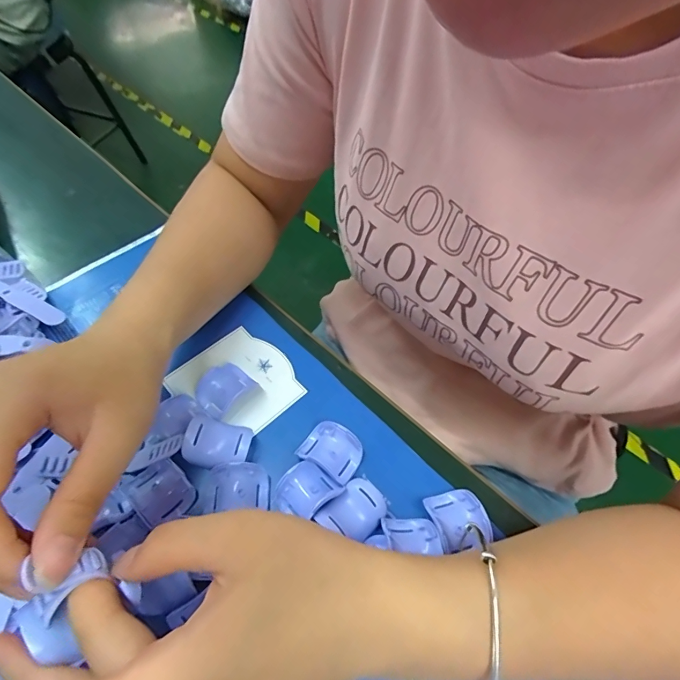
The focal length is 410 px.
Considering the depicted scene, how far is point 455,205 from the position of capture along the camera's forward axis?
0.695 ft

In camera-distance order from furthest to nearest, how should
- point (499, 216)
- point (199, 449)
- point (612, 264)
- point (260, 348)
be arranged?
point (260, 348) > point (199, 449) > point (499, 216) > point (612, 264)

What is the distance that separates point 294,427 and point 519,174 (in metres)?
0.198

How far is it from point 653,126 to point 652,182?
1.9cm

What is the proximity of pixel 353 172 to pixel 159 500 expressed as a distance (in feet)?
0.747

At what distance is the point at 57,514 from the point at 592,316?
23.2cm

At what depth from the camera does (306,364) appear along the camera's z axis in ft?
1.017

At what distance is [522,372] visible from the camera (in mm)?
217

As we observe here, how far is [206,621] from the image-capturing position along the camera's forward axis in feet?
0.425

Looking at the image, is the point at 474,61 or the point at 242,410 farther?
the point at 242,410

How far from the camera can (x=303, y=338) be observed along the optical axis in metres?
0.327

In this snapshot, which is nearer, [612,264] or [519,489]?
[612,264]

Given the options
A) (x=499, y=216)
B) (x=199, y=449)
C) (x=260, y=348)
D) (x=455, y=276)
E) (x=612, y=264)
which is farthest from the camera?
(x=260, y=348)

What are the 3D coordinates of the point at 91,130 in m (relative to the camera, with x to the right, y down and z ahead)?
(-1.049, -0.883, 1.748)

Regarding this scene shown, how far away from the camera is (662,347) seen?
175 mm

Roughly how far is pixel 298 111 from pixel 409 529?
0.908 feet

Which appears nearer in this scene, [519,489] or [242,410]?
[242,410]

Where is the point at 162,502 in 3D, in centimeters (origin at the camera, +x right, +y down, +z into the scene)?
(-10.7, 9.8, 25.0)

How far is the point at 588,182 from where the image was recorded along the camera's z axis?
168 millimetres

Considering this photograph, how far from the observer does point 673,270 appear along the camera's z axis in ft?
0.520

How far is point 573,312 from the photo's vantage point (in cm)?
18.8

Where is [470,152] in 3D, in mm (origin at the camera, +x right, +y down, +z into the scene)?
(61, -88, 194)

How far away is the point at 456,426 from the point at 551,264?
0.199 m
